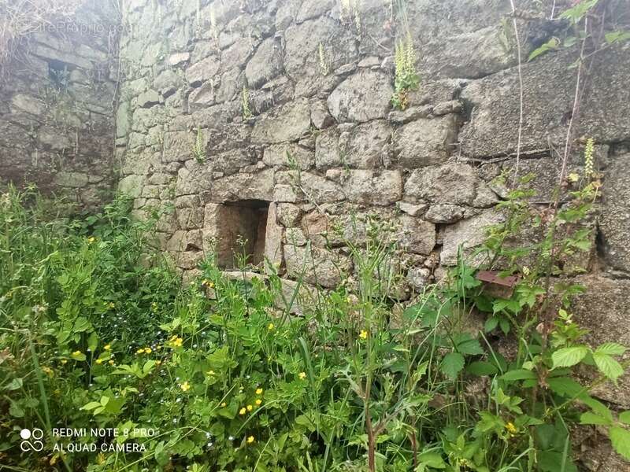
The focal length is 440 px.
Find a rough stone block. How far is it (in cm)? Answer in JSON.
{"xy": [316, 265], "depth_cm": 214.0}
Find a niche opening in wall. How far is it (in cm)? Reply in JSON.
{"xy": [242, 232], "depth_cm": 271.9}
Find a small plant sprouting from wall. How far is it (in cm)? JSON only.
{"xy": [405, 72], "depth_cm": 185.2}
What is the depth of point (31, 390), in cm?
157.6
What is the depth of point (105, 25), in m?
3.488
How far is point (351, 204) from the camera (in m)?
2.024
